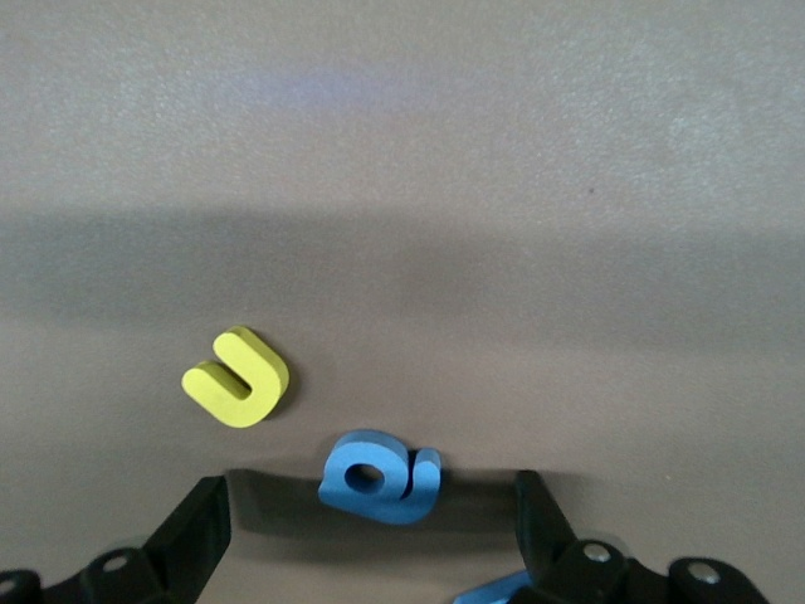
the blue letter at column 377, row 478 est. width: 3cm
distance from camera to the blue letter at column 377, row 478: 15cm
